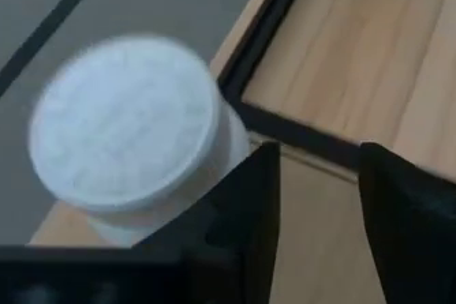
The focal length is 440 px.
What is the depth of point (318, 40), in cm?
40.2
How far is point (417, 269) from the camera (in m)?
0.074
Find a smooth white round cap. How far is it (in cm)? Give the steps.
Position in the image: (127, 113)
Opposite edges: (53, 193), (194, 53)
Size in the image = sqrt((194 - 53)^2 + (193 - 53)^2) = 199 px
Real size: about 4.2 cm
Depth = focal length * real size / size in the image = 440 * 4.2 / 199 = 9.3 cm
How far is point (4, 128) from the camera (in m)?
1.327
